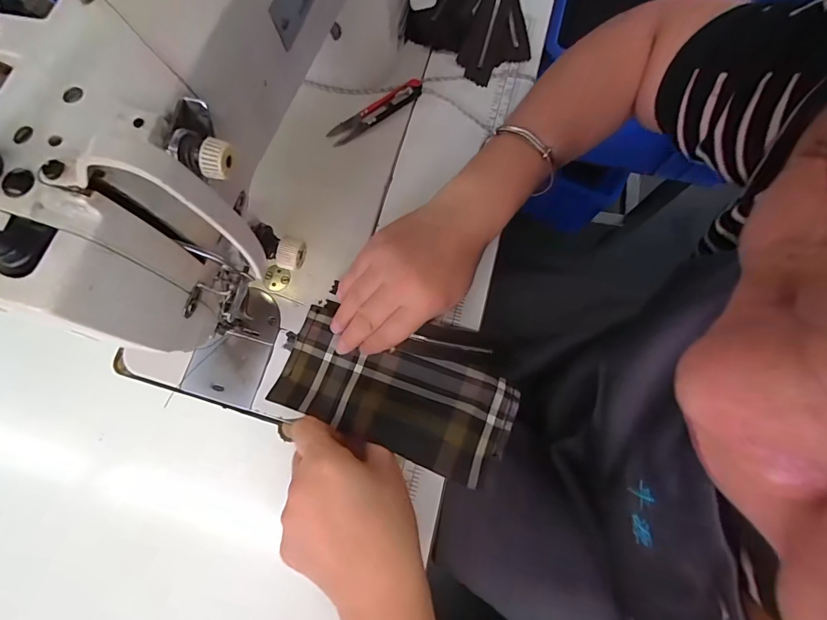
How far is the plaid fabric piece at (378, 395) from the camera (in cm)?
32.5
